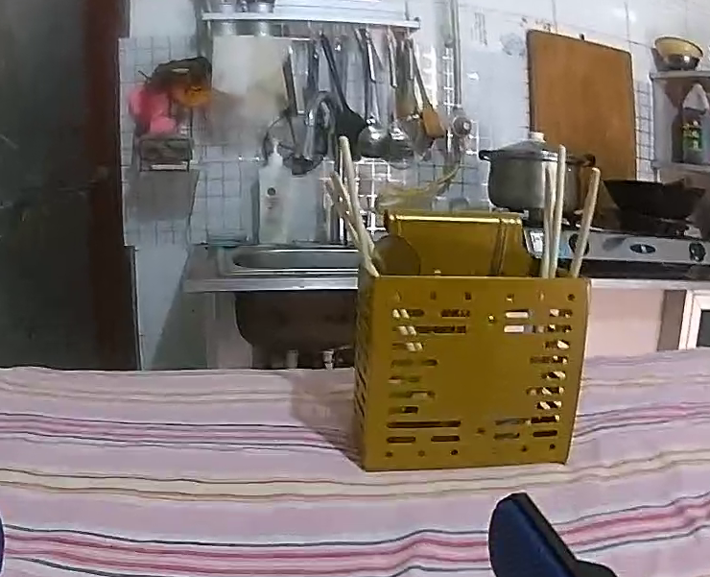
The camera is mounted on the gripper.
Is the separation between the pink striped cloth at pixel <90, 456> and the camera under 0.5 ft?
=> no
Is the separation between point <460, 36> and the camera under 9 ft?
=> yes
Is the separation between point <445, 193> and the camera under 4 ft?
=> no
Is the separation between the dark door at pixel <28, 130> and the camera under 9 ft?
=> yes
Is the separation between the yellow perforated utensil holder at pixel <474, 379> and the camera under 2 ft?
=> yes
